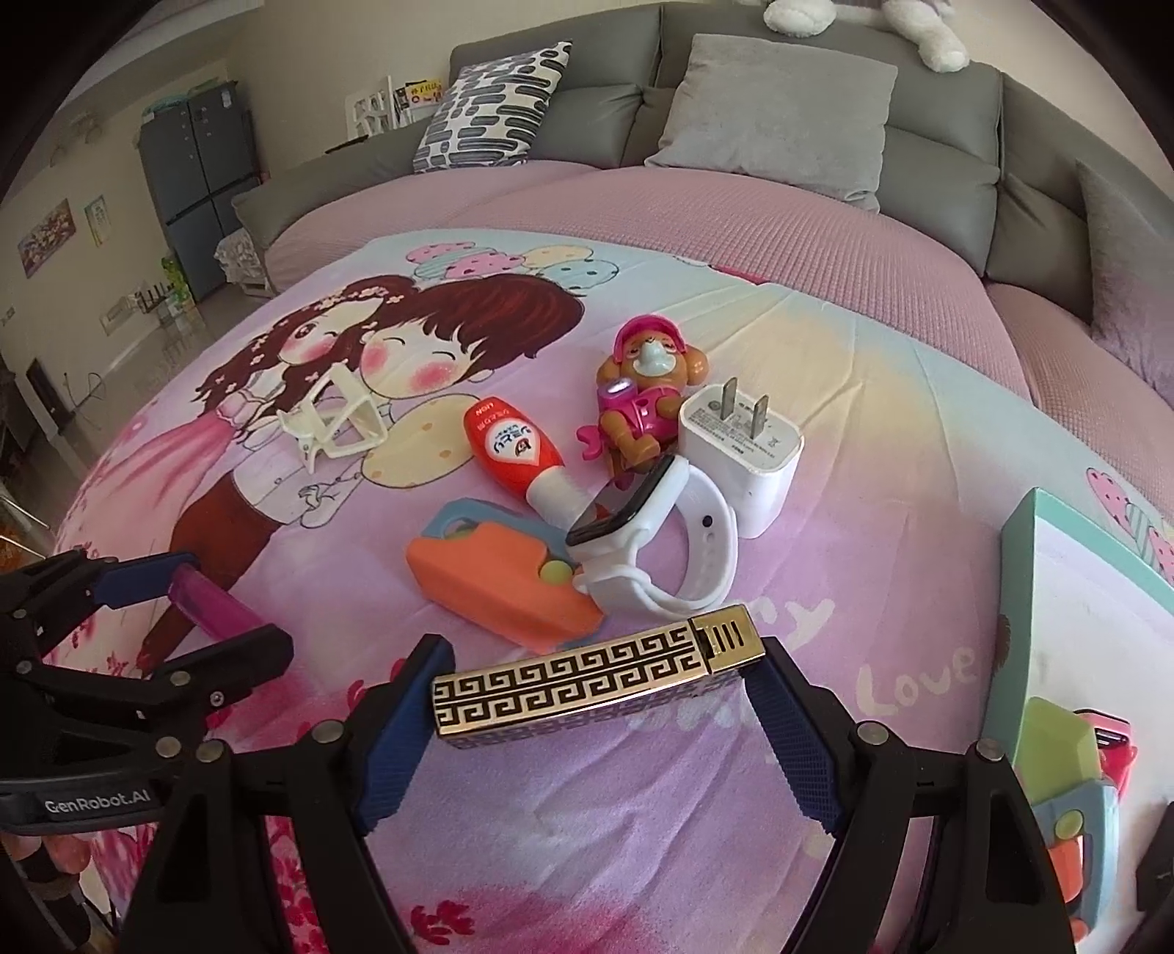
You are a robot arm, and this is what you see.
With an aperture of 0.02 meters, is the gripper too narrow for the orange block @ column 483, row 574?
1) Yes 2) No
-> 1
In camera terms, the target is the orange block @ column 483, row 574: what left/right, up/down and forward/back move should the gold lighter @ column 629, row 674 make to get there?
1) 0.04 meters to the left, 0.02 meters up and 0.04 meters forward 2) 0.04 meters to the right, 0.02 meters up and 0.04 meters forward
-> 1
